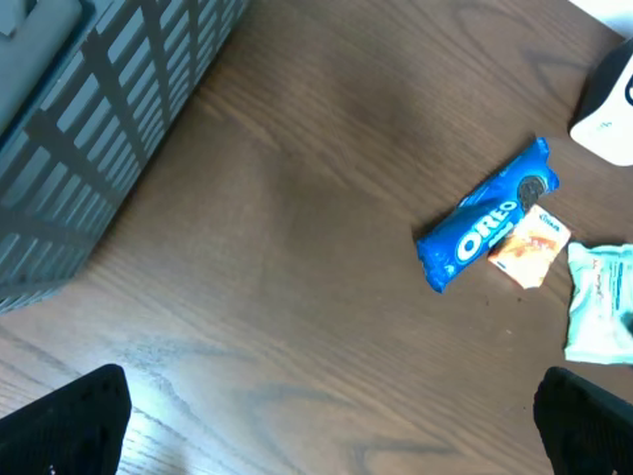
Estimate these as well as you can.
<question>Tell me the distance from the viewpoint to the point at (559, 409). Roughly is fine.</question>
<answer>Approximately 85mm</answer>
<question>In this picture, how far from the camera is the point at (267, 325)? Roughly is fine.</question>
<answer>Approximately 386mm</answer>
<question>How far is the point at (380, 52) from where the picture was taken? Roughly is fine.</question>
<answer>Approximately 445mm</answer>
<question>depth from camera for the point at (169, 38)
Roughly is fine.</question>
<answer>Approximately 240mm</answer>
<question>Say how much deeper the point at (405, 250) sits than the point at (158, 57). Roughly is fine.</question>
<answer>Approximately 182mm</answer>
